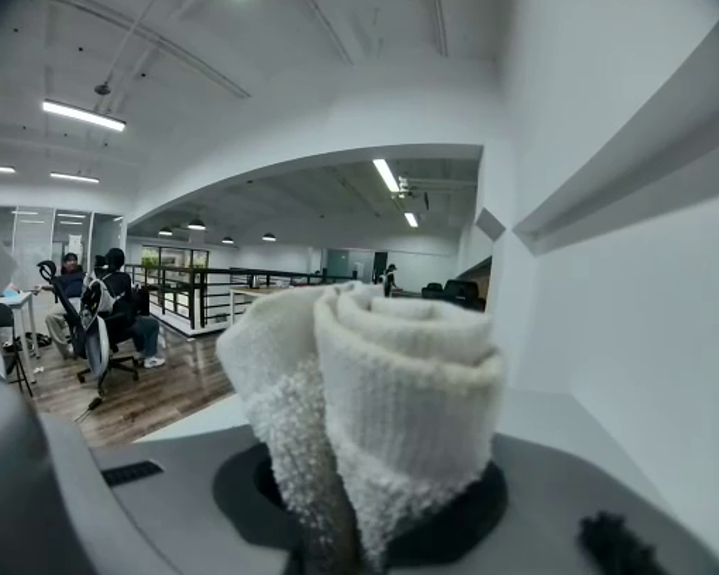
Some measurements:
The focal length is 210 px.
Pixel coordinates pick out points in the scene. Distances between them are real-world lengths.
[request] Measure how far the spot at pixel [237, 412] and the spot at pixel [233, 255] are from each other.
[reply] 255.4 inches.
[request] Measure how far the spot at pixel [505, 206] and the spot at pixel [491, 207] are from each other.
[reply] 3.6 inches.
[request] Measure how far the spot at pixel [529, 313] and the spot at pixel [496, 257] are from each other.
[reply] 19.0 inches.
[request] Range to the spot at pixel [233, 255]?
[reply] 226.8 inches.
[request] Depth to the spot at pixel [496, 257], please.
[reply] 53.3 inches.
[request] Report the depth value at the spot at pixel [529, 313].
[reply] 41.2 inches.
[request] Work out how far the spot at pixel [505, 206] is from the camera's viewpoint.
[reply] 45.2 inches.
